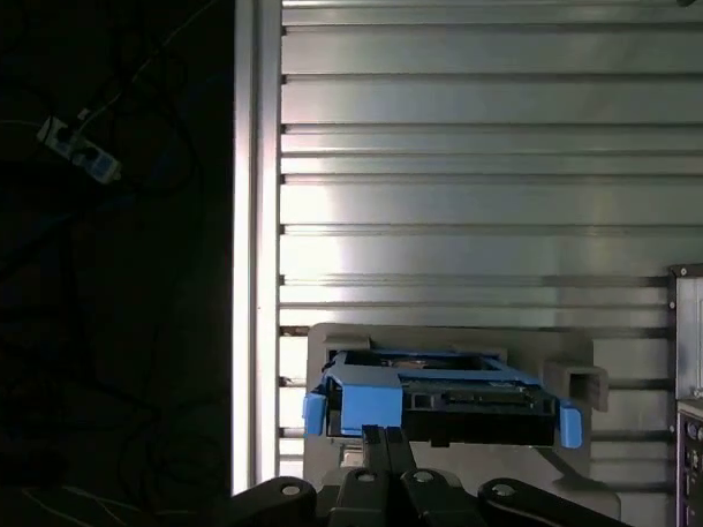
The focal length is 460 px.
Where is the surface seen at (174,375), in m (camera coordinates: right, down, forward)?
(-0.465, 0.294, 1.188)

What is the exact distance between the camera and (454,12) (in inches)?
14.27

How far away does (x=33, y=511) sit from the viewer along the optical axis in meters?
1.189

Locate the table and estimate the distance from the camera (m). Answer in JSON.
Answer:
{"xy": [482, 153], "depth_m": 0.357}

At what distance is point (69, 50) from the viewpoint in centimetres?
121.9

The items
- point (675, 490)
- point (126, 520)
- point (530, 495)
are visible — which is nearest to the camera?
point (530, 495)

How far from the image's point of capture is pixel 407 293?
0.355 metres

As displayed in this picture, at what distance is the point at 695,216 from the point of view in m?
0.349

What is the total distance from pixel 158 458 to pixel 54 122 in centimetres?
93.0

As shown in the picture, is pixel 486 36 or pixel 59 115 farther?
pixel 59 115

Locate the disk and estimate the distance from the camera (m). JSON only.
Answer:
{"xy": [446, 398], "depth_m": 0.200}

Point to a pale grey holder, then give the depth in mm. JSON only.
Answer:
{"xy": [446, 333], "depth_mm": 345}

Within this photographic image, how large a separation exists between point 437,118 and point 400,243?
10.3cm

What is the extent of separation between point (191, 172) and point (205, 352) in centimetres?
47.6

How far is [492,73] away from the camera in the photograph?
360 mm

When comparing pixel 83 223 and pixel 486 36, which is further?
pixel 83 223

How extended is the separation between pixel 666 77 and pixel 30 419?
148.9cm

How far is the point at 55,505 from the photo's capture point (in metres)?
1.189

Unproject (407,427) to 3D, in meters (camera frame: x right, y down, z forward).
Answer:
(0.025, 0.072, 0.199)

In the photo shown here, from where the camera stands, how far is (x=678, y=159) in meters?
0.351
